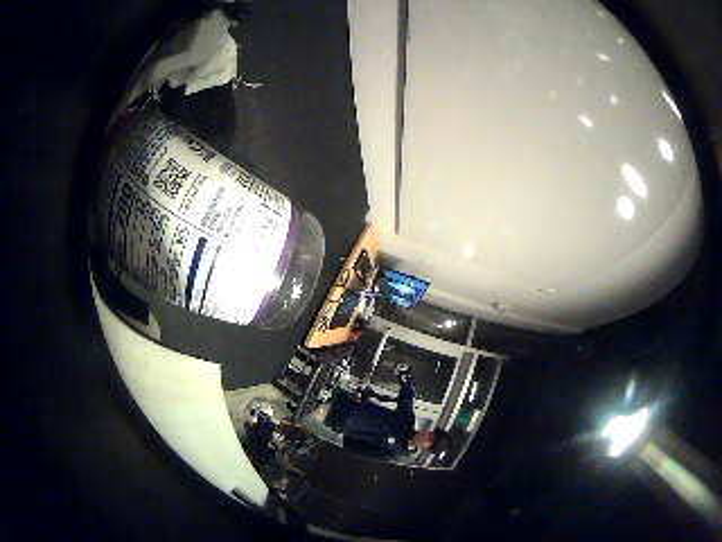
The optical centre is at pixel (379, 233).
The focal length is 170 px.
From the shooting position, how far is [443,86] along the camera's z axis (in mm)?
374

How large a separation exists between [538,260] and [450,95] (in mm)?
887

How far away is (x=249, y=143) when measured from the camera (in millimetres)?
237

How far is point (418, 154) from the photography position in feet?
1.952

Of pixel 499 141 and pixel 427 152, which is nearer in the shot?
pixel 499 141

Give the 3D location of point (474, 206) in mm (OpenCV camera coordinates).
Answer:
(344, -106, 669)

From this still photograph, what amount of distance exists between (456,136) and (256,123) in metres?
0.534

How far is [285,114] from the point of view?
28.6 cm

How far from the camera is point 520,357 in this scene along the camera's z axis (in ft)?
6.643

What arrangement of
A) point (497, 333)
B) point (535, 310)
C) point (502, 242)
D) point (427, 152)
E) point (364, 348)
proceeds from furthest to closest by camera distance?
point (364, 348) > point (497, 333) > point (535, 310) > point (502, 242) > point (427, 152)

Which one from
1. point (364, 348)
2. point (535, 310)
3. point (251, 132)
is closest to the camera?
point (251, 132)

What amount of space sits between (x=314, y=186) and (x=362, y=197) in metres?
0.359

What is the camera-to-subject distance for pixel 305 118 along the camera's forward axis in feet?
1.132

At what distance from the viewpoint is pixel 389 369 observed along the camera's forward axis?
3.460 m

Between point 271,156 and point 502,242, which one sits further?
point 502,242

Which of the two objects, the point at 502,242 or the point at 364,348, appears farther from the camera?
the point at 364,348

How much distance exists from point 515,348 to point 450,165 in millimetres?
3299

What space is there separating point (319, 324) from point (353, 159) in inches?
28.58

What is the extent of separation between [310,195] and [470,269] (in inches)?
40.52

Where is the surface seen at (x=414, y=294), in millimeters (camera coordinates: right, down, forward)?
(195, 541, 1441)

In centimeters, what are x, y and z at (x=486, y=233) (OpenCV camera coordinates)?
(45.0, 0.7, 76.0)

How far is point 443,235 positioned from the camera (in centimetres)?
90.5

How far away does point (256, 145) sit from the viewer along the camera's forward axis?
252 mm
